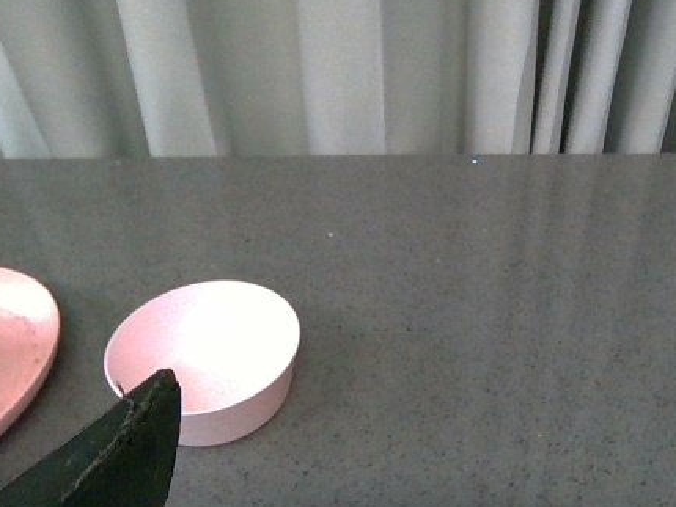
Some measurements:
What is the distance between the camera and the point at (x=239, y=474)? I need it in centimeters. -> 36.3
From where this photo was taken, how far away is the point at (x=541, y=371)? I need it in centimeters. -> 41.6
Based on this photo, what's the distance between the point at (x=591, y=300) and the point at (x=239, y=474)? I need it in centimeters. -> 29.2
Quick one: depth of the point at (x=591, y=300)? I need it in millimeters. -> 475
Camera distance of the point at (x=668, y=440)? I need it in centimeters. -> 36.2
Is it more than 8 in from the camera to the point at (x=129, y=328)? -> Yes.
